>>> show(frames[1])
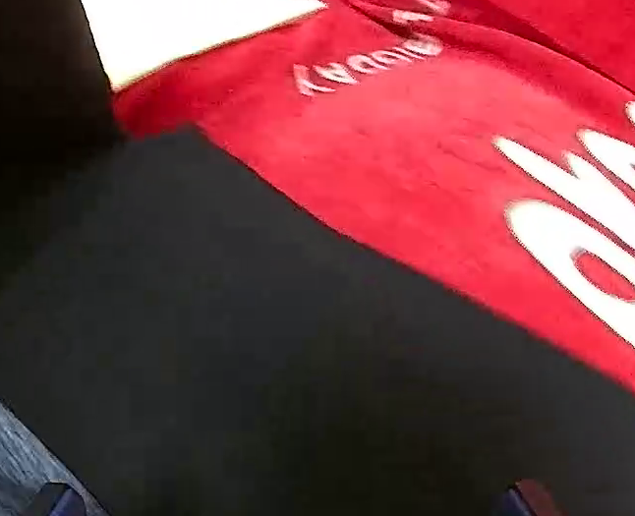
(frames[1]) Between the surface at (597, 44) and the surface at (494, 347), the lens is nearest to the surface at (494, 347).
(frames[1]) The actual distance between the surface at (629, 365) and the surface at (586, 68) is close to 27.0 cm.
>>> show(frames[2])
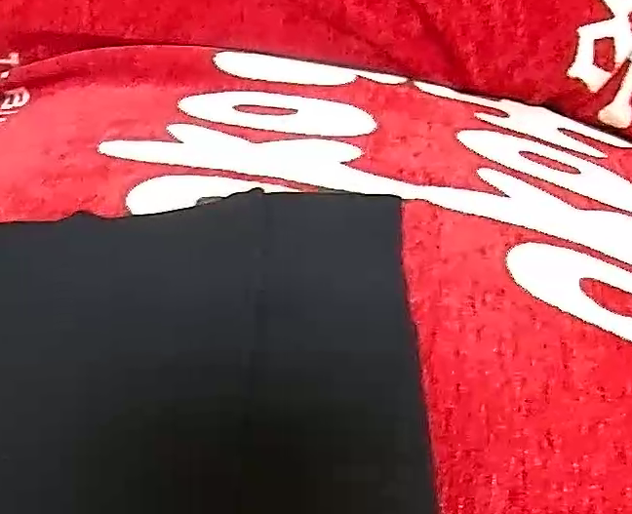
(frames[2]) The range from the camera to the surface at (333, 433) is 14.9 cm.
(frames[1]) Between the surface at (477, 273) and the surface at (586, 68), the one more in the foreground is the surface at (477, 273).
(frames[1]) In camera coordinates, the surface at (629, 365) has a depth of 24.3 cm.
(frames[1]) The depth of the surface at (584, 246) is 30.0 cm.
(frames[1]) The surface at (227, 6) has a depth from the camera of 49.4 cm.
